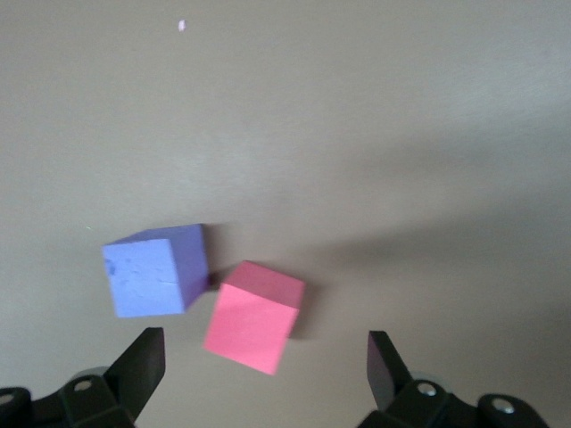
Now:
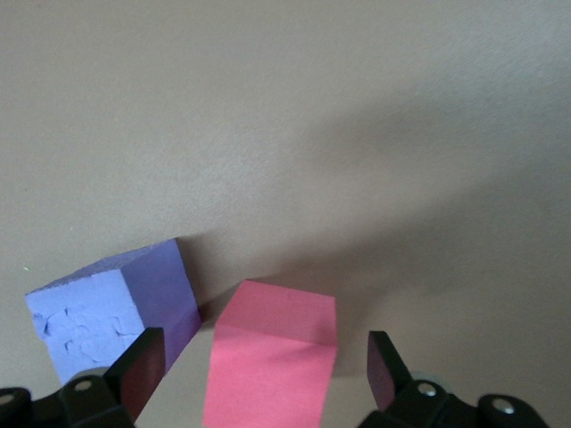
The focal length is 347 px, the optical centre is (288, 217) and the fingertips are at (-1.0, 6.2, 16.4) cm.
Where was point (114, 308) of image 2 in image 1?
[159, 264]
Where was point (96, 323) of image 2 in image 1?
[146, 271]
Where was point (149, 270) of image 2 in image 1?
[184, 243]
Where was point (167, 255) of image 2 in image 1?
[194, 234]
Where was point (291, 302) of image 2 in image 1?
[273, 279]
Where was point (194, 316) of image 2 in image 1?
[205, 279]
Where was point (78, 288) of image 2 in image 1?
[139, 247]
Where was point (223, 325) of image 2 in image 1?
[227, 284]
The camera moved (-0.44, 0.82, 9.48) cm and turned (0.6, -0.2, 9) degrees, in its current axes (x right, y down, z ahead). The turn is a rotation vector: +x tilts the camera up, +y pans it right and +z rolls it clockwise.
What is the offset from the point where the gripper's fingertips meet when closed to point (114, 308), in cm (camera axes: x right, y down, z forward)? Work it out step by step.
Same point in image 1: (159, 264)
Lens distortion: small
Corrected for the turn = (159, 264) rotated by (-0.6, 0.2, -9) degrees = (169, 287)
Disparity in x = 169 - 114 = 55 px
Pixels from centre = 169 - 288 = -119 px
Depth = (focal length * move right - pixels from centre * move ahead) / disparity = (347 * (-0.44) - (-119) * 9.48) / 55 = (-152.68 - (-1128.12)) / 55 = 975.44 / 55 = 17.7 cm
Right of the camera = (x - centre x) * depth / focal length = (114 - 288) * 17.7 / 347 = -8.9 cm
Down from the camera = (y - centre y) * depth / focal length = (308 - 217) * 17.7 / 347 = 4.6 cm
Offset = (right, down, depth) - fingertips = (-8.9, 4.6, 17.7) - (-1.0, 6.2, 16.4) = (-7.9, -1.6, 1.3) cm
Between the fingers? no
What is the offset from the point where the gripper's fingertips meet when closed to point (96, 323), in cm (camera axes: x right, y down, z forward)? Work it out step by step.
Same point in image 1: (146, 271)
Lens distortion: small
Corrected for the turn = (146, 271) rotated by (-0.6, 0.2, -9) degrees = (158, 296)
Disparity in x = 158 - 96 = 62 px
Pixels from centre = 158 - 288 = -130 px
Depth = (focal length * move right - pixels from centre * move ahead) / disparity = (347 * (-0.44) - (-130) * 9.48) / 62 = (-152.68 - (-1232.4)) / 62 = 1079.72 / 62 = 17.4 cm
Right of the camera = (x - centre x) * depth / focal length = (96 - 288) * 17.4 / 347 = -9.6 cm
Down from the camera = (y - centre y) * depth / focal length = (323 - 217) * 17.4 / 347 = 5.3 cm
Offset = (right, down, depth) - fingertips = (-9.6, 5.3, 17.4) - (-1.0, 6.2, 16.4) = (-8.6, -0.9, 1.0) cm
Between the fingers? no
